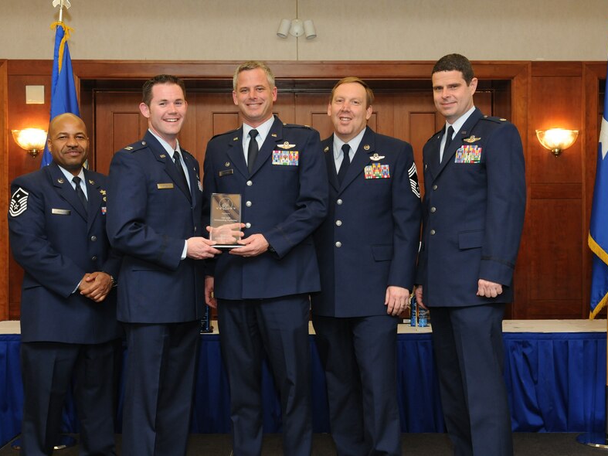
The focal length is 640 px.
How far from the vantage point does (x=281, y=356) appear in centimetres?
267

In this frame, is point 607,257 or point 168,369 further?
point 607,257

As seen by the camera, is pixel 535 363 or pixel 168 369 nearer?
pixel 168 369

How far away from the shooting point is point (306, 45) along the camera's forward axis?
533cm

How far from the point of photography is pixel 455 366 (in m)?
2.77

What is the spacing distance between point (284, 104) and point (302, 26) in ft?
2.23

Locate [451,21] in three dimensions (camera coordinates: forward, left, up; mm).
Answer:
(5378, -1243, 1740)

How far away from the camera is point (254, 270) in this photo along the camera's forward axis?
8.68 feet

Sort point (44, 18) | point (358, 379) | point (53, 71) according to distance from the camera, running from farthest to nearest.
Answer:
point (44, 18) > point (53, 71) > point (358, 379)

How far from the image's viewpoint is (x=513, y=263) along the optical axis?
2560 millimetres

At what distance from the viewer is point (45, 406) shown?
281 cm

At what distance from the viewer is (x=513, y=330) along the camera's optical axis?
3.54m

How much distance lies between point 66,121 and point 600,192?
282 cm

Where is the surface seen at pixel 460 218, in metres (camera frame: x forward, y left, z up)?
(2.68, -0.66, 0.04)

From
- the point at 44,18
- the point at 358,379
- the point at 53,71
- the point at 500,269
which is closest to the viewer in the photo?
the point at 500,269

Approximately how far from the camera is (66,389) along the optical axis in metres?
2.91

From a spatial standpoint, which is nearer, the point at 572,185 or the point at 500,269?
the point at 500,269

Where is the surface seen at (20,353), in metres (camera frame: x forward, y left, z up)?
(3.06, 1.36, -0.60)

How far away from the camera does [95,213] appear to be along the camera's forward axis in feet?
9.75

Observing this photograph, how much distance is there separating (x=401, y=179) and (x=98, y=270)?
1455 millimetres

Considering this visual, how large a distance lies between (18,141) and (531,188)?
4.21 m

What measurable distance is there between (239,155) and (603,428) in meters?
2.49

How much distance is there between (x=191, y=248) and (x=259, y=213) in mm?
323
